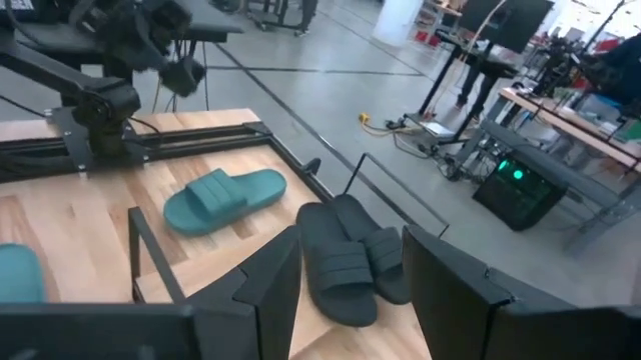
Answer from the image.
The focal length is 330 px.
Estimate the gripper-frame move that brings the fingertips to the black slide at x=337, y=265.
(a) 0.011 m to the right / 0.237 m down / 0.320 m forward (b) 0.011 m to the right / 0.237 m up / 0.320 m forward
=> (a) 0.011 m to the right / 0.237 m down / 0.320 m forward
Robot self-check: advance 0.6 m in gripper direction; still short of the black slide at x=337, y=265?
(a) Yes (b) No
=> (b) No
